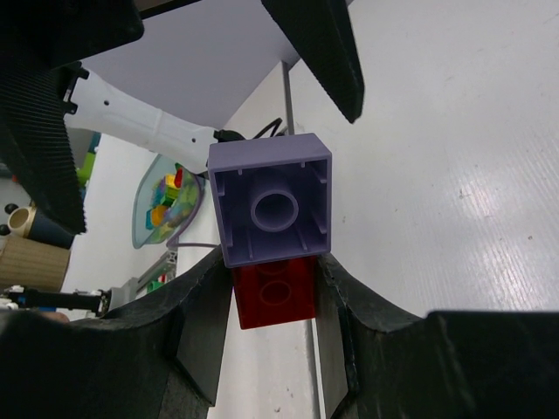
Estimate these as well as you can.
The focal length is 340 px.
[request] Tell me how far into the scene point (302, 160) sits, measured from the camera. Report lengths in metres. Round it.
[reply] 0.09 m
[request] Identify whichever of the red brick at (275, 296) and point (483, 213) lies farther from the camera.
[reply] Point (483, 213)
[request] From the camera's point of view, which is nearer: the purple brick at (272, 210) or point (484, 49)?
[reply] The purple brick at (272, 210)
[request] Point (348, 234) closer than point (124, 70)?
[reply] Yep
